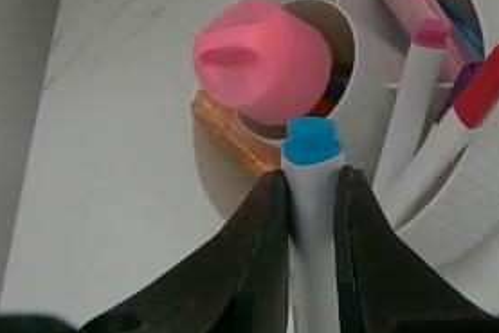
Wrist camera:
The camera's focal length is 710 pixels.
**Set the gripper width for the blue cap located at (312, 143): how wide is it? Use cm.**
about 1.1 centimetres

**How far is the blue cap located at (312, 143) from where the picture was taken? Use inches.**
about 5.5 inches

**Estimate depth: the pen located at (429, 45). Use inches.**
about 10.1 inches

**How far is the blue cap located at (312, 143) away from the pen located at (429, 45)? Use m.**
about 0.125 metres

